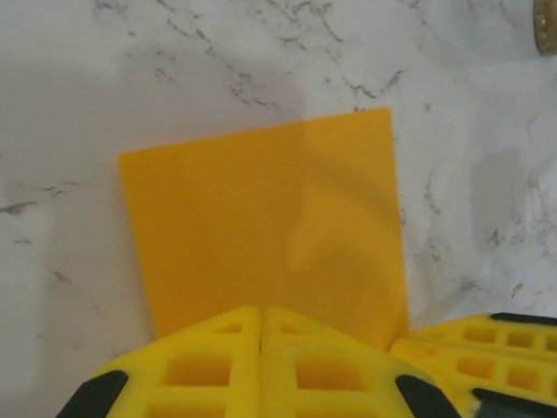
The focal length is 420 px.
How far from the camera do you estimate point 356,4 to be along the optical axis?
5.15 inches

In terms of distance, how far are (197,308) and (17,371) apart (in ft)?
0.127

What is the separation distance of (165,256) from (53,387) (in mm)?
34

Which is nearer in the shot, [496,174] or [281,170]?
[281,170]

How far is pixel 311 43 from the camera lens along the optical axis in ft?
0.392

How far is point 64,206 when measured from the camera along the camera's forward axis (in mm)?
80

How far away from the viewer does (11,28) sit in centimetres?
7.2

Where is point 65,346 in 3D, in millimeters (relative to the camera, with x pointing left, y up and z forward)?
(43, -28, 83)

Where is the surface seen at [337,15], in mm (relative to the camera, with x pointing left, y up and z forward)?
(-18, 58, 126)

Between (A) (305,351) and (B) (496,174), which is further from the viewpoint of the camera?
(B) (496,174)

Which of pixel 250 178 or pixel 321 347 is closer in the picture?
pixel 321 347

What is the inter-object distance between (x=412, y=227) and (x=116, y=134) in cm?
11.5

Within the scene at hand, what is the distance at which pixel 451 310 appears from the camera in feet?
0.605

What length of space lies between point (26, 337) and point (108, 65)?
0.183 feet

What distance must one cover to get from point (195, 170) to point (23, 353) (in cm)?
5.1

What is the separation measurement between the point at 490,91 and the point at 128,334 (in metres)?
0.184

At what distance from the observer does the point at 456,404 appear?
118 mm

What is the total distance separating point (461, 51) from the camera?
17.4cm

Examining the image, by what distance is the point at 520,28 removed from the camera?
210 millimetres

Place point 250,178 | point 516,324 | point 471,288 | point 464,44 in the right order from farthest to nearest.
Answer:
point 471,288
point 464,44
point 516,324
point 250,178

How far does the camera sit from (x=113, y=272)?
88 mm

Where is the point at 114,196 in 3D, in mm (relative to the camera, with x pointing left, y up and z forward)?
(35, 3, 87)

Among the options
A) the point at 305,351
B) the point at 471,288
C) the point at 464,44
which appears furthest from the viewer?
the point at 471,288
